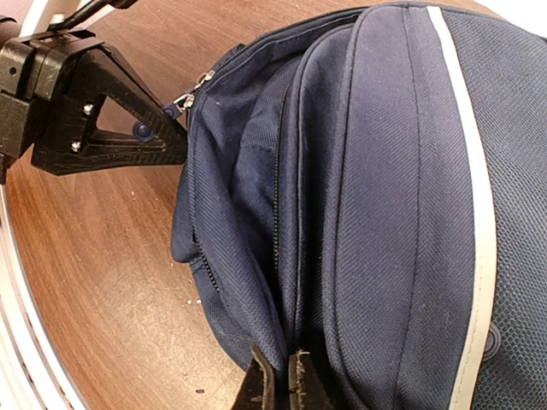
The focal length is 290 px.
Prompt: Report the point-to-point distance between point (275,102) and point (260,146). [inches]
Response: Best guess: 1.2 inches.

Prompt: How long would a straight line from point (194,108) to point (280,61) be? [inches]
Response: Straight line: 2.5 inches.

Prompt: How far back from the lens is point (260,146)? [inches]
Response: About 5.1 inches from the camera.

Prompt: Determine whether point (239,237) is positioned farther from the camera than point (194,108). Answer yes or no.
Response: No

